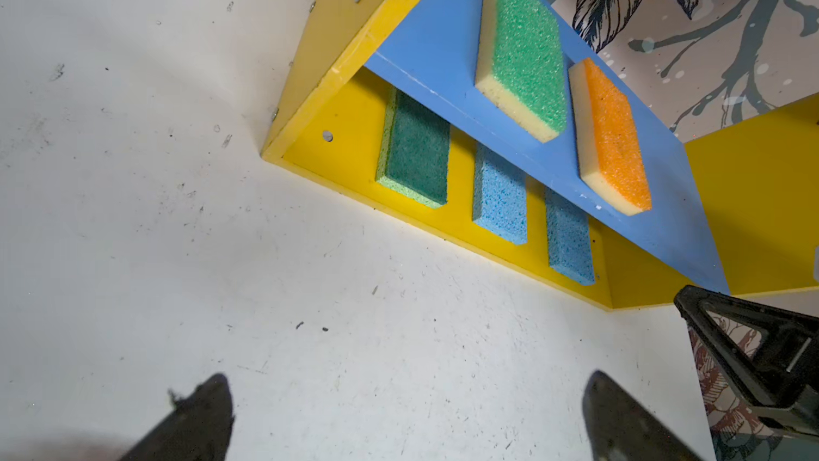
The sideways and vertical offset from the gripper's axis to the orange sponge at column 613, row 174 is 15.7 centimeters to the right and 3.2 centimeters down.
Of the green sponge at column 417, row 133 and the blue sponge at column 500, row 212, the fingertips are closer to the green sponge.
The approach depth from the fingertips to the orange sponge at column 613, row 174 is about 18.2 centimeters.
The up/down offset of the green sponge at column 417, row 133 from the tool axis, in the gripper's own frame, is 3.5 centimeters down.
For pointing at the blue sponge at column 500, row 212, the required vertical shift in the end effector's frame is down.
